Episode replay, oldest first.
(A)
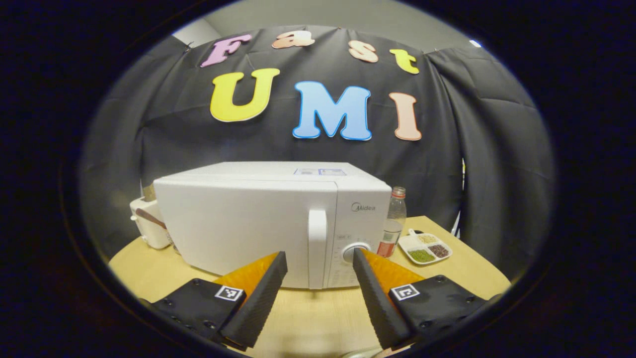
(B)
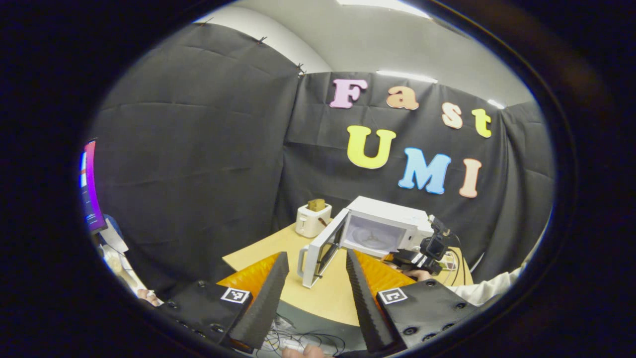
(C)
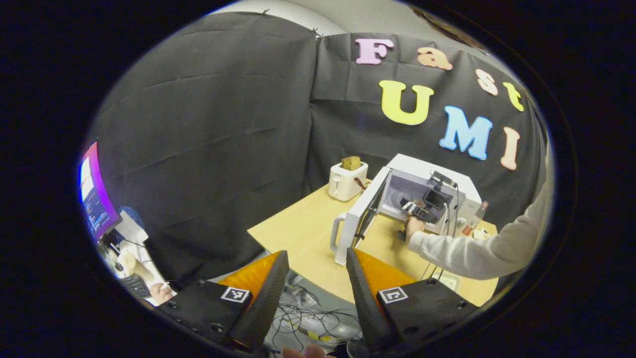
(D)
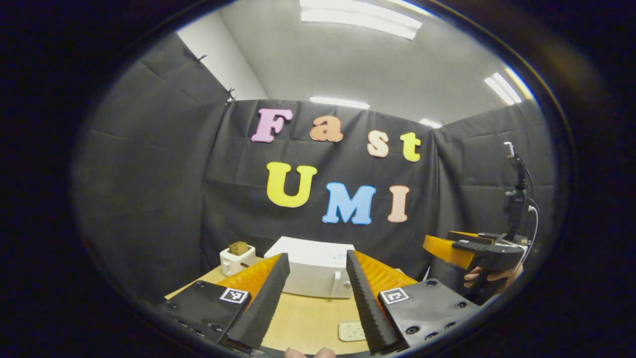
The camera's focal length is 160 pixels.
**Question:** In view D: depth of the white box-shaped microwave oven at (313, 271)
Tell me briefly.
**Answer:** 59.3 centimeters, roughly.

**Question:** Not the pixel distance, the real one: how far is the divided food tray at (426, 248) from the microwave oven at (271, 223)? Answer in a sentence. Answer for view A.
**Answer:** I get 49.1 centimeters.

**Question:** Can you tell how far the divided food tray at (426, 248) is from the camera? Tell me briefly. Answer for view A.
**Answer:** Approximately 39.3 centimeters.

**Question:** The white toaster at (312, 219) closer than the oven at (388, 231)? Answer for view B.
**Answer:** no

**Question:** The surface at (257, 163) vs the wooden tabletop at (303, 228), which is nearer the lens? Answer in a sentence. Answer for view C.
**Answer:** It's the wooden tabletop at (303, 228).

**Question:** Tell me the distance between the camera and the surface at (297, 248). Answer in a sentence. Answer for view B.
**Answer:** The surface at (297, 248) sits about 73.4 centimeters away.

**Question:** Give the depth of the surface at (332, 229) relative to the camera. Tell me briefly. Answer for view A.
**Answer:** About 21.2 centimeters.

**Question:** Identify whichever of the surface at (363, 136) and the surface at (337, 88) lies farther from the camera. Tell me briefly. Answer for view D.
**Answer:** The surface at (337, 88), by depth.

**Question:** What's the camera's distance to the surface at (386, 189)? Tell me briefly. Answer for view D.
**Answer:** Around 116.6 centimeters.

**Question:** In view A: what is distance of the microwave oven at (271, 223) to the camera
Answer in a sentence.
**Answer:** The camera is 20.5 centimeters from the microwave oven at (271, 223).

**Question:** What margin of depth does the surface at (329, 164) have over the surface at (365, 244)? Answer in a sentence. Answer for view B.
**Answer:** That's about 43.8 centimeters.

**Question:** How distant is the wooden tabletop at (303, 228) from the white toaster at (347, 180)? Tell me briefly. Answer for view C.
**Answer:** Around 32.7 centimeters, point to point.

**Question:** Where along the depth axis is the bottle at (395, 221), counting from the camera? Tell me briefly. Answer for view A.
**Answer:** Close to 32.4 centimeters.

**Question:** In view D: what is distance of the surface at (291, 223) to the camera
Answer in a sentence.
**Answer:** Its depth is about 108.1 centimeters.

